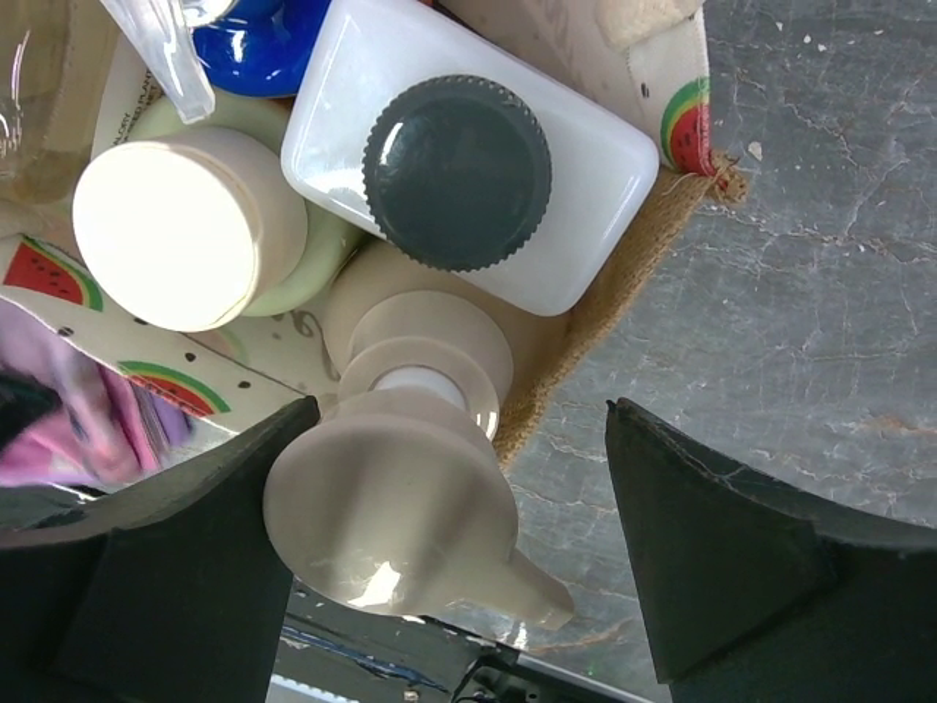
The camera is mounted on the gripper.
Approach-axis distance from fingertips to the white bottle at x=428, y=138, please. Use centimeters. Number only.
1.1
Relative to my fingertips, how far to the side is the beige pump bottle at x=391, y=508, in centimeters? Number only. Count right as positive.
-1.2
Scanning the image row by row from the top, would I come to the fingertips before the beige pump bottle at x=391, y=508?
yes
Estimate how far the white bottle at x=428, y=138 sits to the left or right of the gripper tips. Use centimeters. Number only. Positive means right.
-0.5
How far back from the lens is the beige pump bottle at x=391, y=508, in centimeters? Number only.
9.8
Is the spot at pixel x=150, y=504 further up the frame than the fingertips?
no
